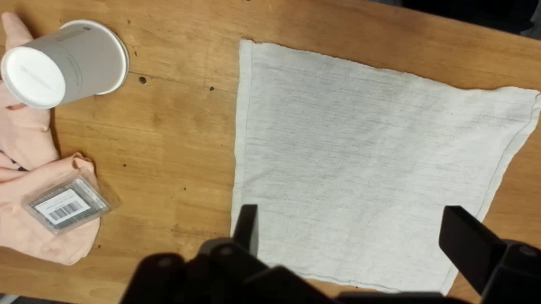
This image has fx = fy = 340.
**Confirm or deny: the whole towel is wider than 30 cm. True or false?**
True.

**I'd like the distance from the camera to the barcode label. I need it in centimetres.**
Estimated at 53.4 cm.

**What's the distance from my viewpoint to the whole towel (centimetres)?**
Approximately 50.4 cm.

